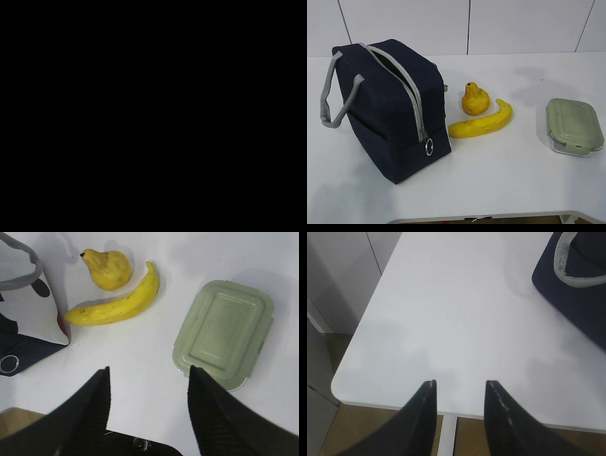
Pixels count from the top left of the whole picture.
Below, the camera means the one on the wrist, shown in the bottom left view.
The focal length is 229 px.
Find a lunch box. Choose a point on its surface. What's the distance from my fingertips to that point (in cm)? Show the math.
Where the fingertips would meet: pixel (148, 383), depth ≈ 12.1 cm
Lunch box: pixel (223, 333), depth ≈ 31.1 cm
Ahead = object depth - fingertip depth = 31.1 - 12.1 = 19.0 cm
Right of the fingertips ≈ 10.0 cm
Down from the fingertips ≈ -2.7 cm
Straight-line distance = √(ahead² + right² + down²) = √(19.0² + 10.0² + (-2.7)²) = 21.6 cm
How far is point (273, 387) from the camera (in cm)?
33.2
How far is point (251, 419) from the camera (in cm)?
7.4
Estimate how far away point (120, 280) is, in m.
0.406
